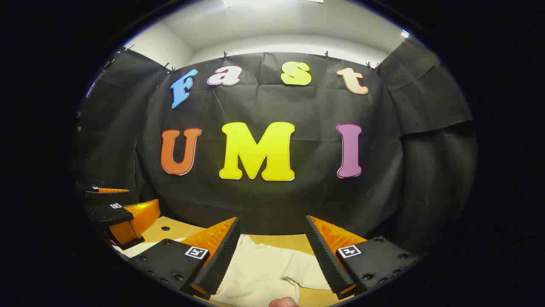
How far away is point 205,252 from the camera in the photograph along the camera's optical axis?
6.1cm

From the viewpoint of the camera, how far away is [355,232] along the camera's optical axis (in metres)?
0.62

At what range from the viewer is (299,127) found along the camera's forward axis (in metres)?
0.70

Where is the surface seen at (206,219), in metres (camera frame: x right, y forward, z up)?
(-0.385, 0.652, -0.411)

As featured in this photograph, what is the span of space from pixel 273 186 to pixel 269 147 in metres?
0.22

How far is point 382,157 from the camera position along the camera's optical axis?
2.136 ft

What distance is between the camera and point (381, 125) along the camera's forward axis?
0.67 metres

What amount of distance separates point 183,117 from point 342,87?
108.8 centimetres

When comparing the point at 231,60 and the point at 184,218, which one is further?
the point at 231,60

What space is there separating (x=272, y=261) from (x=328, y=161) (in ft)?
1.95

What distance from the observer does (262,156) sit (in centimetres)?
68.1

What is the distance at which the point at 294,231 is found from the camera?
66.1 cm

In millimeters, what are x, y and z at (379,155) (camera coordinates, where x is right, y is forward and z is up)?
(649, 654, 8)

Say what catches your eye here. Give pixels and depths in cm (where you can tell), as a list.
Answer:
- table (276,241): 58.2 cm
- short sleeve (308,275)

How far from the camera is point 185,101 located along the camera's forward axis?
735 mm

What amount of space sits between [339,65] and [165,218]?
1.84 meters

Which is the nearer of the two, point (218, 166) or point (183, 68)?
point (218, 166)
